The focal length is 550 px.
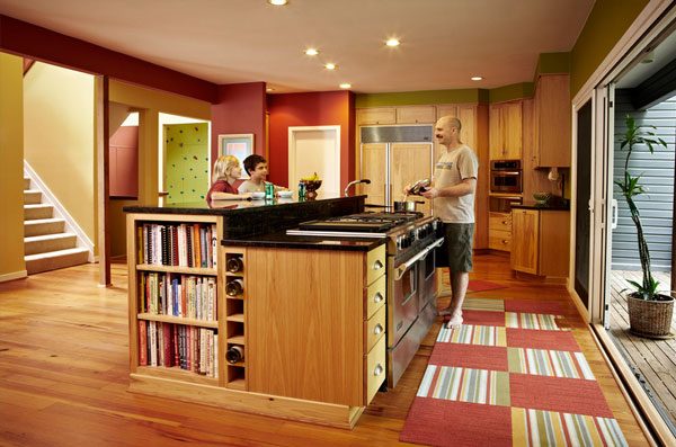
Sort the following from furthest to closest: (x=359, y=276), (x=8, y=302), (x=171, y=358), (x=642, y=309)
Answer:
(x=8, y=302) → (x=642, y=309) → (x=171, y=358) → (x=359, y=276)

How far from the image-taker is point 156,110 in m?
8.73

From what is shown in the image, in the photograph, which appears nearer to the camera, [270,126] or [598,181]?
[598,181]

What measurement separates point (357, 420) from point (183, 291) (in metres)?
1.06

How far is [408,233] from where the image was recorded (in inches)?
120

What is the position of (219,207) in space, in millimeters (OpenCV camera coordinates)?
(-587, -78, 2717)

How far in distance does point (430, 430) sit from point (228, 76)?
611cm

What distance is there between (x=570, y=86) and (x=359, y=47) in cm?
226

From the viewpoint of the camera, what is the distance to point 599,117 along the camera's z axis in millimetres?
4141

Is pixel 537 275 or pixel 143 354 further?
pixel 537 275

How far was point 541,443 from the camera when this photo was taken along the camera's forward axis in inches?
90.7

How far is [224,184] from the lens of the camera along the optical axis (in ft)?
14.8

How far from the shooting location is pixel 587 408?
266 cm

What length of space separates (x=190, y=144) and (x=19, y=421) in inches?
350

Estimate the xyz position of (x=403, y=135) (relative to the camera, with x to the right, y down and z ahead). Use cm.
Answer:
(106, -141, 883)

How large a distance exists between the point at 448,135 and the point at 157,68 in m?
4.30

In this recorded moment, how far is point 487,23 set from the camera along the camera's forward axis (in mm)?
4934

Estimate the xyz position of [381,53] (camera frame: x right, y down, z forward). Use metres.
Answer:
(0.49, -1.91, 6.16)

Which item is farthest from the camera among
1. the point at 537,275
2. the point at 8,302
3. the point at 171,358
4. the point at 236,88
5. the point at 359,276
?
the point at 236,88

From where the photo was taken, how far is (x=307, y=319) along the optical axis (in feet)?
8.17

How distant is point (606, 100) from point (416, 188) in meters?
1.59

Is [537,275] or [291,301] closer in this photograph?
[291,301]

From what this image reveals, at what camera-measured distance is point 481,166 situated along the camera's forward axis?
8.55m
